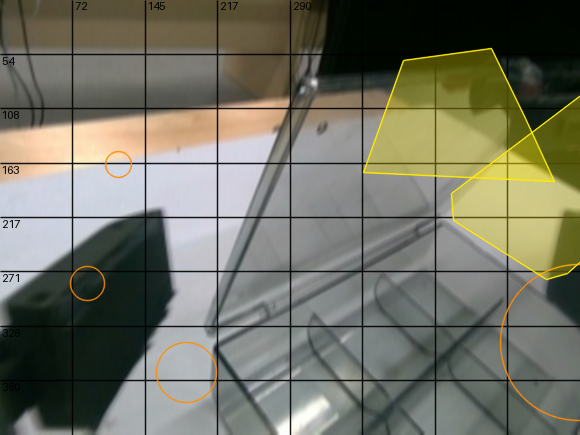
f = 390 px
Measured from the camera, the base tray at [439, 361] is 203mm away.
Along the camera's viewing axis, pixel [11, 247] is 242mm out.
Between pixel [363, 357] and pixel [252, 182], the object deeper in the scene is pixel [252, 182].
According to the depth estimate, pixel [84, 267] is 66mm from the camera.
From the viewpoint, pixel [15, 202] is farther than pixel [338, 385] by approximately 60mm.
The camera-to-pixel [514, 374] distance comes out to 234mm.
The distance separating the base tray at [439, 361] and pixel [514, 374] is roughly 71mm.
